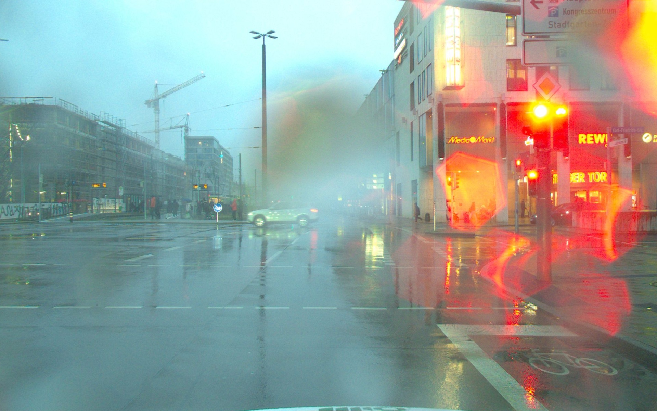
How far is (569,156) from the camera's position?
4526 cm

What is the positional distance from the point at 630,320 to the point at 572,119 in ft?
151

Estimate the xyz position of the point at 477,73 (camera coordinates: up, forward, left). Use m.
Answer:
(2.42, 10.89, -2.83)

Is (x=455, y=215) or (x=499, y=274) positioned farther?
(x=455, y=215)

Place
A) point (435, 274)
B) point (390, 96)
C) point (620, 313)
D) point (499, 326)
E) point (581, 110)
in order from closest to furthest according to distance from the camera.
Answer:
point (499, 326), point (620, 313), point (435, 274), point (581, 110), point (390, 96)

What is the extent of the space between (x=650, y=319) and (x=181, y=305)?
625 centimetres

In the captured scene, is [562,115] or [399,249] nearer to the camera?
[562,115]

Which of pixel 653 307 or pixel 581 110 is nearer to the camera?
pixel 653 307

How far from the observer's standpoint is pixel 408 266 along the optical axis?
56073mm

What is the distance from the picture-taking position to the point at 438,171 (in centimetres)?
4530

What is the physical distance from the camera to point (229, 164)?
39.2m

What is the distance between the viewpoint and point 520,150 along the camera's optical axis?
10.9 meters

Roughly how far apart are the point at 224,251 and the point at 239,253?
39.5 inches

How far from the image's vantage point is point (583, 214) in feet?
87.6

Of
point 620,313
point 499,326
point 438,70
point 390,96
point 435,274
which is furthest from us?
point 390,96

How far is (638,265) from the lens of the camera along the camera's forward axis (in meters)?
12.5

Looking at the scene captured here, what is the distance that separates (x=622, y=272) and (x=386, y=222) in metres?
45.7

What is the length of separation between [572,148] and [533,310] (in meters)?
45.2

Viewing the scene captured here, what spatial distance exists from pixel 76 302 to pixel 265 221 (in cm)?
2611

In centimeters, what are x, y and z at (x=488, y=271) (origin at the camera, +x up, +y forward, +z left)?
(-144, 1206, -337)

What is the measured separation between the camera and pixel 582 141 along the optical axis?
45459mm

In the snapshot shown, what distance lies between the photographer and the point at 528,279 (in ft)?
35.5

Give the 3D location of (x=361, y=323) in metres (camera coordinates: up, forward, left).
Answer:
(-11.68, 55.84, -2.77)
